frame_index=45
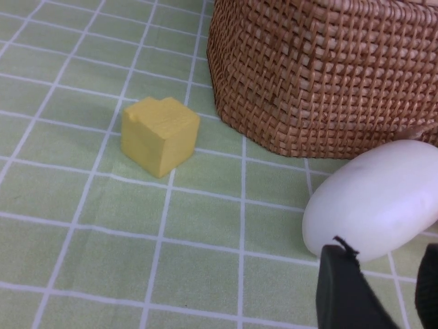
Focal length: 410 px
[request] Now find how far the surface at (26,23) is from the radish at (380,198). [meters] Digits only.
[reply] 0.32
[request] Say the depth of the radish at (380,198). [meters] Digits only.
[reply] 0.22
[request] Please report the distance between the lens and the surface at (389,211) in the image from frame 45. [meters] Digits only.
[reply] 0.22
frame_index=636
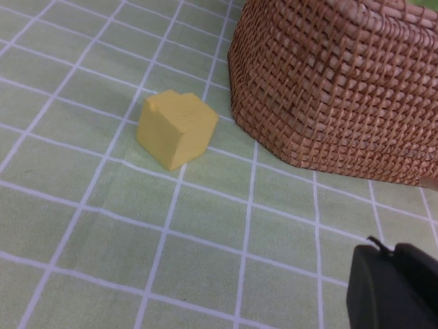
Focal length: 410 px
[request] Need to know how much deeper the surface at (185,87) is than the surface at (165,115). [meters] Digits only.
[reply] 0.09
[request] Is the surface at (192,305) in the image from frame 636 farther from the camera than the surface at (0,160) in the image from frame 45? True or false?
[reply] False
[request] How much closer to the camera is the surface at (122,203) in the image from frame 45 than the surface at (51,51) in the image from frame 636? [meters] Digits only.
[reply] 0.07
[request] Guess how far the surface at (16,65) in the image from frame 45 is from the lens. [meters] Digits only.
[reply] 0.32
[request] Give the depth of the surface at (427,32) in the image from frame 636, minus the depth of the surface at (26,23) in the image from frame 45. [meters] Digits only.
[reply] -0.12
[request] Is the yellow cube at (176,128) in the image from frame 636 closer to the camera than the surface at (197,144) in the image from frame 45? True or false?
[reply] True
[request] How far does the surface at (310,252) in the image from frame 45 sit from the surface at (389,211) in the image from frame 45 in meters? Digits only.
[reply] 0.05
